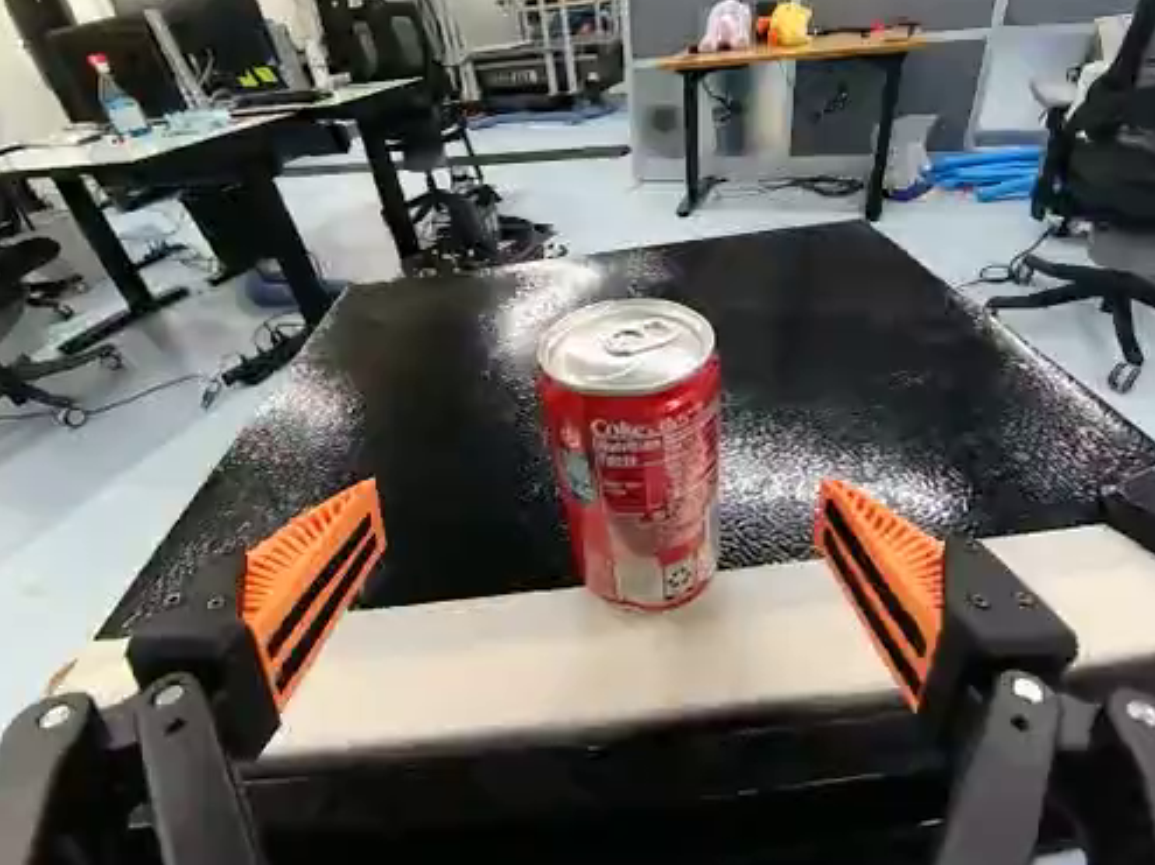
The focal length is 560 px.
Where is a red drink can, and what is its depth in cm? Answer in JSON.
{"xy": [631, 455], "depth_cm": 16.4}
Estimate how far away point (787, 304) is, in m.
0.39
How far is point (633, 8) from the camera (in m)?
2.83
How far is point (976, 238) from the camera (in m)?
2.24
